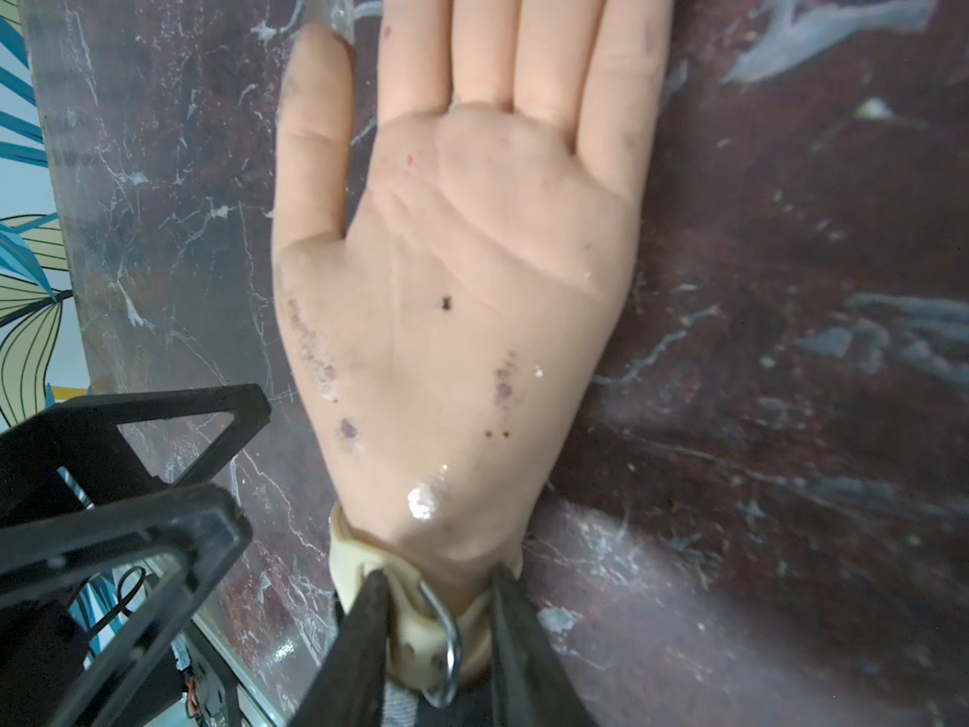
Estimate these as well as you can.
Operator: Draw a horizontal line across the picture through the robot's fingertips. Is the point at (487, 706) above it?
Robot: No.
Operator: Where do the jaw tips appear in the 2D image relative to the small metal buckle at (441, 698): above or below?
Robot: In the 2D image, the jaw tips are above the small metal buckle at (441, 698).
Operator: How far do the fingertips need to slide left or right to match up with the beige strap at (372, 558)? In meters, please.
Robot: Best guess: 0.015 meters left.
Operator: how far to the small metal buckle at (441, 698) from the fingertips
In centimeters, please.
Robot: It measures 1.9 centimeters.
